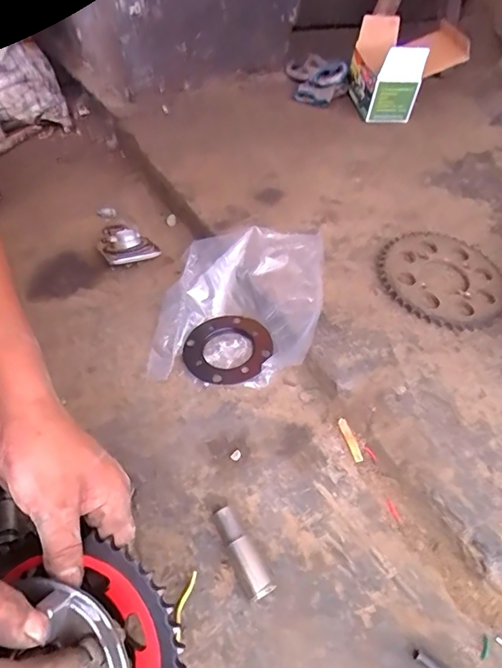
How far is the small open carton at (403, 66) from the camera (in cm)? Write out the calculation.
Edges: (351, 57), (469, 57)
Actual span ≈ 21.8 cm
Span in the image = 469 - 351 = 118 px
Focal length ≈ 470 px
Distance = focal length × actual span / span in the image = 470 × 21.8 / 118 = 86.8 cm
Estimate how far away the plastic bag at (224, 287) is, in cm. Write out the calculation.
Edges: (161, 308), (322, 308)
Actual span ≈ 19.5 cm
Span in the image = 322 - 161 = 161 px
Distance = focal length × actual span / span in the image = 470 × 19.5 / 161 = 56.9 cm
